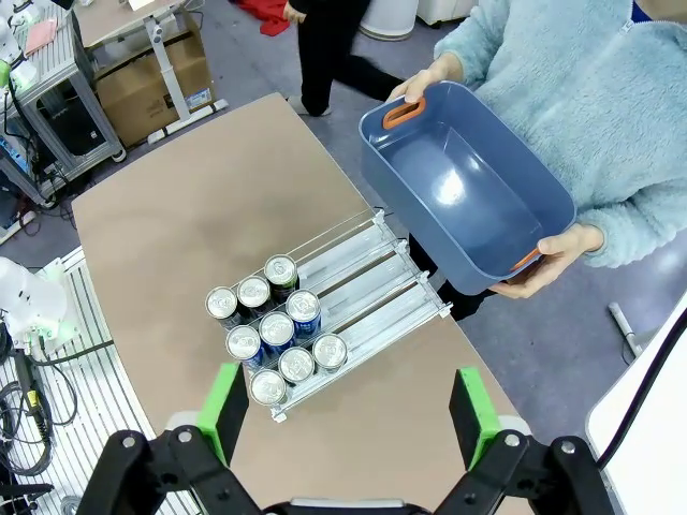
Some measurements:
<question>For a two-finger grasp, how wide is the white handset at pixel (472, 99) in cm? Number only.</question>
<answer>no white handset in this image</answer>
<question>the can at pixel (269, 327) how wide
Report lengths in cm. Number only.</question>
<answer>5.1</answer>
